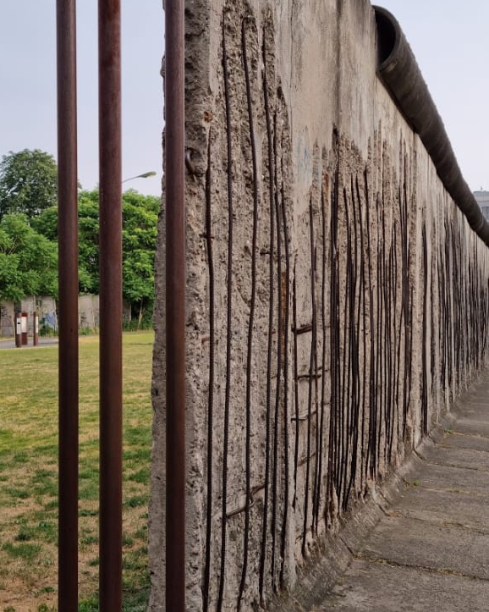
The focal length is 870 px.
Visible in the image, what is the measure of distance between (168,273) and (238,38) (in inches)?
33.2

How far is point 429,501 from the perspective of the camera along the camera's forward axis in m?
4.53

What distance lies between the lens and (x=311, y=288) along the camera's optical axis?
316 centimetres

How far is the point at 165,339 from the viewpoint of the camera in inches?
76.3

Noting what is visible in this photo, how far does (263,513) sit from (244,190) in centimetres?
94

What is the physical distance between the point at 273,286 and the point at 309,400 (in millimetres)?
611

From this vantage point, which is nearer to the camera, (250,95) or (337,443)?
(250,95)

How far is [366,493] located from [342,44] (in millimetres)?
2016

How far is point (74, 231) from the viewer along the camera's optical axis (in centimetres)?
171

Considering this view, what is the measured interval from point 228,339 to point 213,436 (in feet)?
0.88

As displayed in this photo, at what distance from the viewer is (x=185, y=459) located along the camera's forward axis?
199 cm

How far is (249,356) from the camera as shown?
2.42 meters

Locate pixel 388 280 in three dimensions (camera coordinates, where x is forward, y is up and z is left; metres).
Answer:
(4.86, 0.14, -0.81)

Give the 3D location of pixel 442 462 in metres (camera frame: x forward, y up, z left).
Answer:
(5.65, -1.02, -1.29)

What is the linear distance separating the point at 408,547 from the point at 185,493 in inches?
76.8

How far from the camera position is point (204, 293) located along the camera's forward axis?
7.02 feet

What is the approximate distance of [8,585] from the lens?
11.7ft

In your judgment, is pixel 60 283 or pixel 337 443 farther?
pixel 337 443

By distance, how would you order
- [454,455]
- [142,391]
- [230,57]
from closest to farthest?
[230,57] < [454,455] < [142,391]

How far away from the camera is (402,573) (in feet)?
10.7

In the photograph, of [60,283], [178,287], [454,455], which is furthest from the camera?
[454,455]

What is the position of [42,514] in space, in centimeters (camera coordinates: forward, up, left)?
(486, -118, 114)

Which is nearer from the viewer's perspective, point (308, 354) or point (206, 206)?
point (206, 206)
